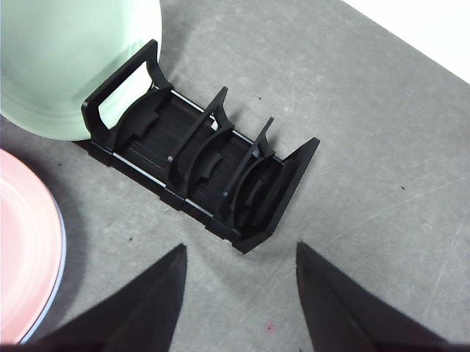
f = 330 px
forward distance from the gripper tips along the approach axis to the pink plate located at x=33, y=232 (centimetres): 14.9
the pink plate left/right from fingers (centimetres; use signs: + is left): 18.2
